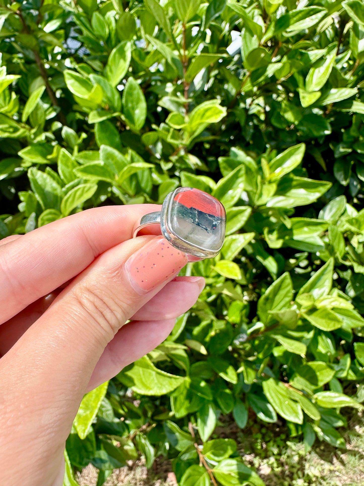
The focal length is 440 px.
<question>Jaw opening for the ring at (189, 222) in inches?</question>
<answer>Something like 0.9 inches.</answer>
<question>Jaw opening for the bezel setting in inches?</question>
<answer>Something like 0.7 inches.</answer>
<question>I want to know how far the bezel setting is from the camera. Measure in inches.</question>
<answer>About 4.5 inches from the camera.</answer>
